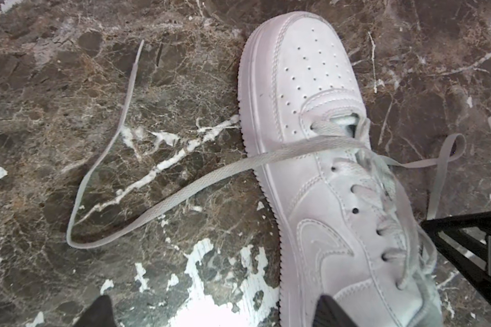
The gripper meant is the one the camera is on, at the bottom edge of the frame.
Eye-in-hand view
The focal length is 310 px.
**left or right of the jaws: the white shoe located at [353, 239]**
right

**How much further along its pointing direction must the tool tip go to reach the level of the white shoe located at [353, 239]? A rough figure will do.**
~3 in

